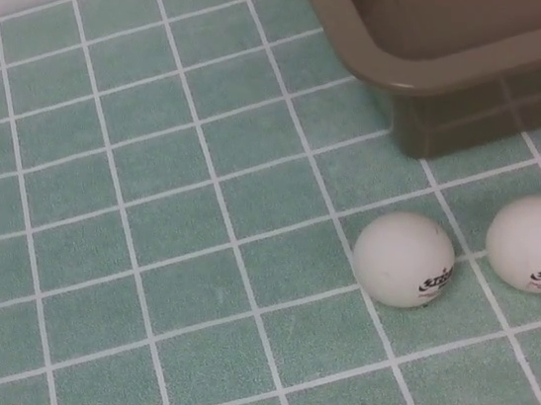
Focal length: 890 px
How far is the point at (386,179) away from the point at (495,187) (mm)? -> About 48 millimetres
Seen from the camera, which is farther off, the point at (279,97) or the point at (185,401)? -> The point at (279,97)
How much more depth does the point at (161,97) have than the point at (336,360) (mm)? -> About 98 millimetres
